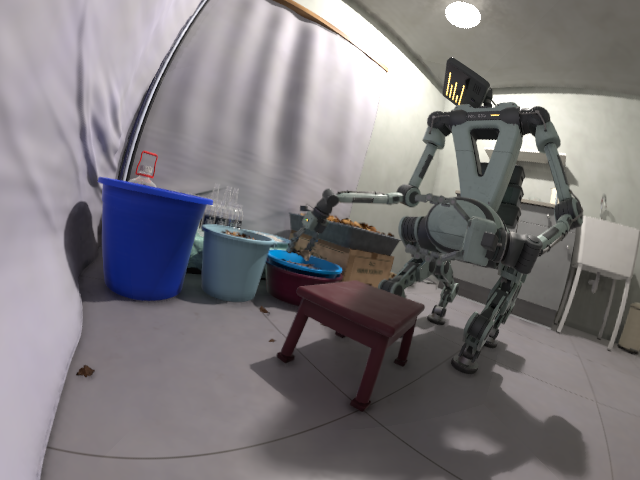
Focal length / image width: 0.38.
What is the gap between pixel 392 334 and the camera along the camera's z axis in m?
0.364

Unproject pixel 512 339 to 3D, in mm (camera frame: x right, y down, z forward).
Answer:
(967, 500, 875)

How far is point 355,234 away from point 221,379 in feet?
2.590

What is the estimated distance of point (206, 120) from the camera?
1111mm

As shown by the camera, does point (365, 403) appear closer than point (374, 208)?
Yes

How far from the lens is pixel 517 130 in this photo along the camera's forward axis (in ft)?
1.862

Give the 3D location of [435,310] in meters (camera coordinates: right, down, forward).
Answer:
(0.537, 0.328, 1.007)

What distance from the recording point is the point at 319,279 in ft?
2.723

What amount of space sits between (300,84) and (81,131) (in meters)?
1.318

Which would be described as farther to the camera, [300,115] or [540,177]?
[540,177]

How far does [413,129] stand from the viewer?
2.270 meters

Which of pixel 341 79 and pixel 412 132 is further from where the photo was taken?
pixel 412 132

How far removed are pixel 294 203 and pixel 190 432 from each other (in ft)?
4.424

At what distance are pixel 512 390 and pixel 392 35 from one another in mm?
2976

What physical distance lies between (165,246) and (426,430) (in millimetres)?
719

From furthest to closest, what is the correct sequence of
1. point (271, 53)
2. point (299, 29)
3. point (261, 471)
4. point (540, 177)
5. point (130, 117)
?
point (540, 177)
point (299, 29)
point (271, 53)
point (130, 117)
point (261, 471)

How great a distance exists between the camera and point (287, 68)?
51.70 inches

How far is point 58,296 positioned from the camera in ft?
0.842

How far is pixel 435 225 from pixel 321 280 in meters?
0.420

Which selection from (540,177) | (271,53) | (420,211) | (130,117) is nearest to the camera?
(130,117)

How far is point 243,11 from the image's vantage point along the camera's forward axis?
997mm

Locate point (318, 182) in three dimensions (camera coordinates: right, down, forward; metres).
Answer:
(-0.010, -0.381, 1.576)

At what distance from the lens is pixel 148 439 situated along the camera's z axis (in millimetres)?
180
